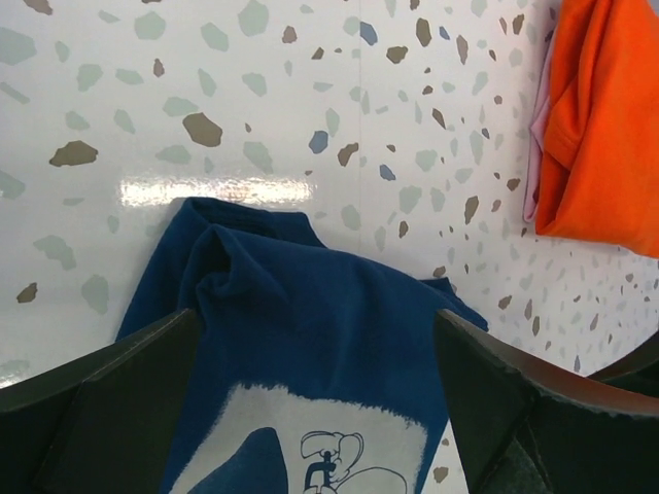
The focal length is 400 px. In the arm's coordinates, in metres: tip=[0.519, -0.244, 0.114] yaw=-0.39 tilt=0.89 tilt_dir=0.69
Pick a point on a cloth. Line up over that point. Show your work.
Cloth: at (314, 388)
Spot straight below the gripper: (248, 285)
Offset right in the image: about 0.042 m
Offset up in the image: about -0.069 m
Image right, in the arm's axes = (cos(yaw), sin(yaw)) = (cos(-0.39), sin(-0.39)) = (0.925, -0.380)
Image up, in the arm's axes = (-sin(yaw), cos(yaw)) = (0.380, 0.925)
Move = offset right * image right + offset up * image up = 0.042 * (0.925, -0.380) + (-0.069) * (0.380, 0.925) = (0.013, -0.080) m
Target = tip + move = (0.519, -0.244) + (0.013, -0.080) = (0.532, -0.324) m
Length of the move = sqrt(0.013^2 + (-0.080)^2) = 0.081 m
Lined up already (within 0.02 m)? 0.081 >= 0.02, so no
